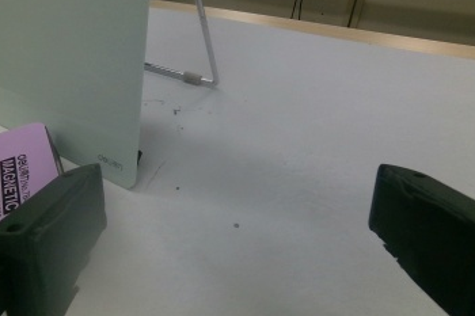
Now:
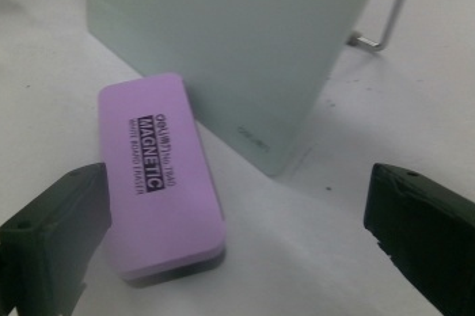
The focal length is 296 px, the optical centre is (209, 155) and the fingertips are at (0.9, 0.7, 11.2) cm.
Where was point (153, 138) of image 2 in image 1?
[14, 173]
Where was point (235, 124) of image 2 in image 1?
[95, 153]
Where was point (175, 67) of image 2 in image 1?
[41, 118]
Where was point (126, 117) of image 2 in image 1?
out of view
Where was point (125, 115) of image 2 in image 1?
out of view
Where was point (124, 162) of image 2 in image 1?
out of view
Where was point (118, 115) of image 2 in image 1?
out of view
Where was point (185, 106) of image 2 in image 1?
[46, 145]
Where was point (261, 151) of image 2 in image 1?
[118, 170]
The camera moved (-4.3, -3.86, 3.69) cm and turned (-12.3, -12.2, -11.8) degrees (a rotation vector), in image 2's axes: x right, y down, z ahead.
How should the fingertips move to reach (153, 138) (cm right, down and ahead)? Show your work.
Match in image 1: (14, 173)
Lens distortion: small
Corrected for the turn = (14, 173) rotated by (12.3, 12.2, 11.8) degrees = (98, 80)
Disparity in y = 80 − 138 = -58 px
Pixels from centre = 80 − 155 = -75 px
Depth = (focal length × move down − pixels from centre × move ahead) ÷ disparity = (296 × (-3.86) − (-75) × 3.69) ÷ (-58) = (-1142.56 − (-276.75)) ÷ (-58) = -865.81 ÷ (-58) = 14.9 cm
Right of the camera = (x − centre x) × depth ÷ focal length = (153 − 209) × 14.9 ÷ 296 = -2.8 cm
Down from the camera = (y − centre y) × depth ÷ focal length = (138 − 155) × 14.9 ÷ 296 = -0.9 cm
Offset = (right, down, depth) − fingertips = (-2.8, -0.9, 14.9) − (0.9, 0.7, 11.2) = (-3.7, -1.6, 3.7) cm
Between the fingers? no
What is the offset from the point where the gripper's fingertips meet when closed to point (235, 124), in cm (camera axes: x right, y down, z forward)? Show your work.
Match in image 1: (95, 153)
Lens distortion: small
Corrected for the turn = (95, 153) rotated by (12.3, 12.2, 11.8) degrees = (169, 74)
Disparity in x = 169 − 235 = -66 px
Pixels from centre = 169 − 209 = -40 px
Depth = (focal length × move right − pixels from centre × move ahead) ÷ disparity = (296 × (-4.3) − (-40) × 3.69) ÷ (-66) = (-1272.8 − (-147.6)) ÷ (-66) = -1125.2 ÷ (-66) = 17.0 cm
Right of the camera = (x − centre x) × depth ÷ focal length = (235 − 209) × 17.0 ÷ 296 = 1.5 cm
Down from the camera = (y − centre y) × depth ÷ focal length = (124 − 155) × 17.0 ÷ 296 = -1.8 cm
Offset = (right, down, depth) − fingertips = (1.5, -1.8, 17.0) − (0.9, 0.7, 11.2) = (0.6, -2.5, 5.8) cm
Between the fingers? no
